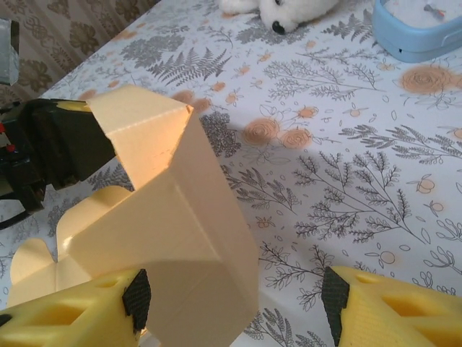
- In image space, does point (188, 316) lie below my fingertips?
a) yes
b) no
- a
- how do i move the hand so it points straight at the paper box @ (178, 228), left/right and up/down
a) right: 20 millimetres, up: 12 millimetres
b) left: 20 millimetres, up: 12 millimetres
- b
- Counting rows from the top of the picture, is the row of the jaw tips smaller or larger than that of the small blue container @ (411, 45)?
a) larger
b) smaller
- a
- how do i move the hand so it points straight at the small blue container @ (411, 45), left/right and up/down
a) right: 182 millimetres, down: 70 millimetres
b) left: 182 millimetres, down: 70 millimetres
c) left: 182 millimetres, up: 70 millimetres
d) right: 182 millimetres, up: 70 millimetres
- d
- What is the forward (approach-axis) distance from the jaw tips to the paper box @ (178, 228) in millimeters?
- 13 millimetres.
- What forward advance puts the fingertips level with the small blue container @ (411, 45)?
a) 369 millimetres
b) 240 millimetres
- b
